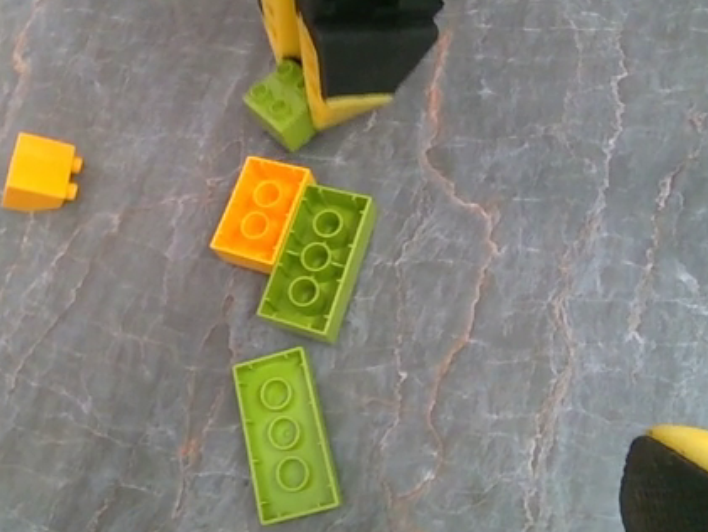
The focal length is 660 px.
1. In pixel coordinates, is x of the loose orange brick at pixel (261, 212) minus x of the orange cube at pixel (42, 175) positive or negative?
positive
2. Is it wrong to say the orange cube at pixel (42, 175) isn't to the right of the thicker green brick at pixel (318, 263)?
no
